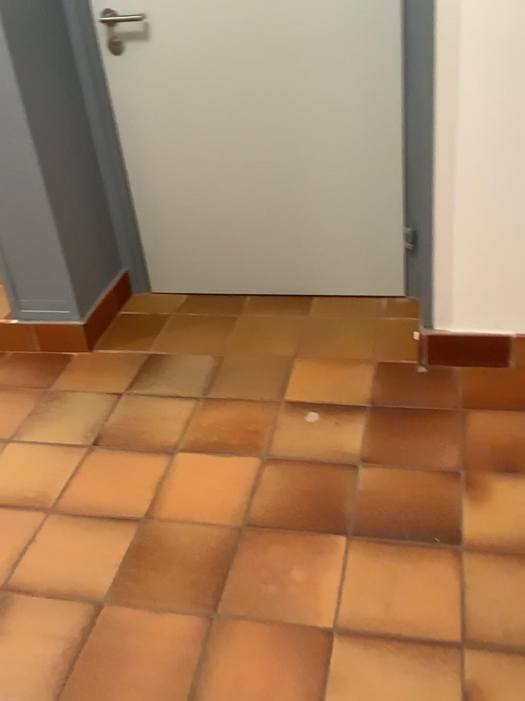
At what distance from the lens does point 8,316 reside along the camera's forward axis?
8.72 feet

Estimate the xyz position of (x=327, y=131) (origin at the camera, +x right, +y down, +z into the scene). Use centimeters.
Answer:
(21, -71, 240)

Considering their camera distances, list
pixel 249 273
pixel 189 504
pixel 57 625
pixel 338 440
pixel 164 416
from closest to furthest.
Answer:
pixel 57 625
pixel 189 504
pixel 338 440
pixel 164 416
pixel 249 273

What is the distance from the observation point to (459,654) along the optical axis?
1.50 meters

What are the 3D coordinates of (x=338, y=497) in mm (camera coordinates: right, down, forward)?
(188, 362, 1893)

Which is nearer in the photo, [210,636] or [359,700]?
[359,700]

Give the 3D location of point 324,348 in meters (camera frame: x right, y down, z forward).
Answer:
(0.20, -0.01, 2.46)

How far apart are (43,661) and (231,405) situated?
2.92 ft

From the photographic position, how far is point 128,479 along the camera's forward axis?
2033 mm

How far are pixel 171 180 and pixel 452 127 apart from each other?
3.54ft

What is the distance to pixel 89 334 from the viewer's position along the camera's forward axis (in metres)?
2.63

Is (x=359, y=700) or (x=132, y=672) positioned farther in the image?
(x=132, y=672)

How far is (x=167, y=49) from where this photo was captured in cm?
236

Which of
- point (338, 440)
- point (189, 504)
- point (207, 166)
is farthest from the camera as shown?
point (207, 166)

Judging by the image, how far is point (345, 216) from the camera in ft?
8.38

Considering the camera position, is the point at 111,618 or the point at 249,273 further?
the point at 249,273

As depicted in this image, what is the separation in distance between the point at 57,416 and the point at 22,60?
1039 millimetres

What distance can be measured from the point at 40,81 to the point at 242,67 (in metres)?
0.62

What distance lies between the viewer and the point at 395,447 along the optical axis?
2028mm

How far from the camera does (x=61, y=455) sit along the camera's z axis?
2.14 m

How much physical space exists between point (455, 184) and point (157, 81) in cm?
106

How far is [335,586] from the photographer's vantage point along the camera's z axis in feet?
5.48

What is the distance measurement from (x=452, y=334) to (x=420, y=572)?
83 cm
